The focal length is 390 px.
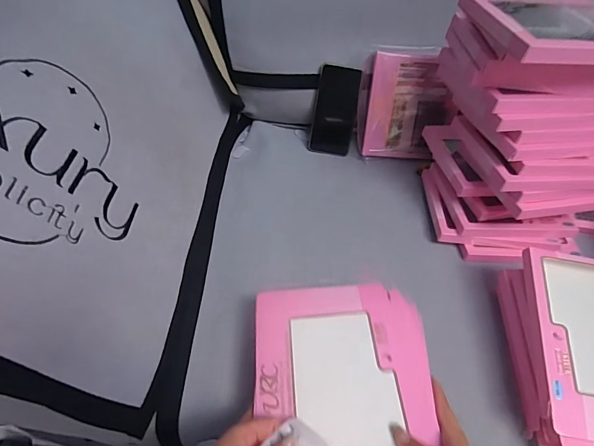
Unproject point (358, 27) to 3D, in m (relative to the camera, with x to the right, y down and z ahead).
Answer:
(0.104, -0.328, 0.659)

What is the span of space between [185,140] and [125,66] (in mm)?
124

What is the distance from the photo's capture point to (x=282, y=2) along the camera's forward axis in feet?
2.105

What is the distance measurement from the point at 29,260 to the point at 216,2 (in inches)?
19.53

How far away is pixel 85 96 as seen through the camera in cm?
42.5

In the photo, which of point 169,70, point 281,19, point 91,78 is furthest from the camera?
point 281,19

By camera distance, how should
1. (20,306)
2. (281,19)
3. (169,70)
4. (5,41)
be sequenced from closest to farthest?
(20,306) < (5,41) < (169,70) < (281,19)

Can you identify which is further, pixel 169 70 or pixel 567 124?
pixel 169 70

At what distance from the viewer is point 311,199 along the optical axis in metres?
0.683

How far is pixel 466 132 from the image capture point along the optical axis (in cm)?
57.5

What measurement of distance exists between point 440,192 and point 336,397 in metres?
0.384

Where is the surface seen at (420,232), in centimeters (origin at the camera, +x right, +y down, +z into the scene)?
(19.6, 1.6, 62.2)

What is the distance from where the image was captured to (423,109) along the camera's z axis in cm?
71.8

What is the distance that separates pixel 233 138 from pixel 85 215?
0.400 meters

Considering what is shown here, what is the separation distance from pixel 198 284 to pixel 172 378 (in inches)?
5.26

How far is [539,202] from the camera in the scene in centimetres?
52.3

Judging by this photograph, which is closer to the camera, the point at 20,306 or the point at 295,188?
the point at 20,306

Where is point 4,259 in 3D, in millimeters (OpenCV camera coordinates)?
(-237, 30, 318)

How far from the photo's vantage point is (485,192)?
0.574m

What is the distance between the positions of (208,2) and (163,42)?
0.445ft

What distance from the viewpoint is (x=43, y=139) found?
0.376m

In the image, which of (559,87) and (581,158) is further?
(581,158)

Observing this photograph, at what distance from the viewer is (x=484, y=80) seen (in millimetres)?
472
